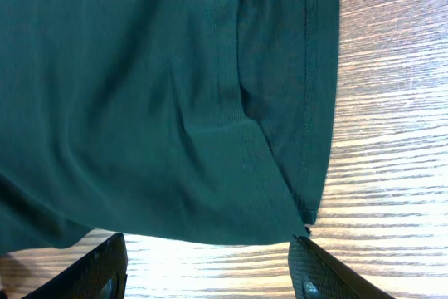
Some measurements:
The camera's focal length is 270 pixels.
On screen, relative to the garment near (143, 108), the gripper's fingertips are lower.
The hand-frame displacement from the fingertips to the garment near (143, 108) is 5.3 cm left, 1.5 cm up and 12.3 cm forward.
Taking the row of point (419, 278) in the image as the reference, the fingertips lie above it.
